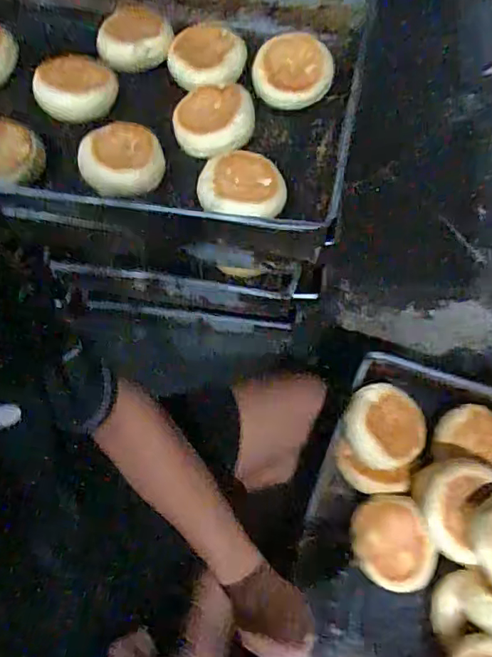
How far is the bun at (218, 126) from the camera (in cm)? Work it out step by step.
Edges: (171, 120), (255, 120)
Real size ≈ 9.8 cm
Apparent size = 255 - 171 = 84 px
Focal length ≈ 530 px
Distance from the camera = focal length × real size / apparent size = 530 × 9.8 / 84 = 61.8 cm
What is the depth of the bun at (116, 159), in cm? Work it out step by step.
Edges: (77, 160), (166, 161)
Real size ≈ 10.0 cm
Apparent size = √((166 - 77)² + (161 - 160)²) = 89 px
Distance from the camera = focal length × real size / apparent size = 530 × 10.0 / 89 = 59.6 cm
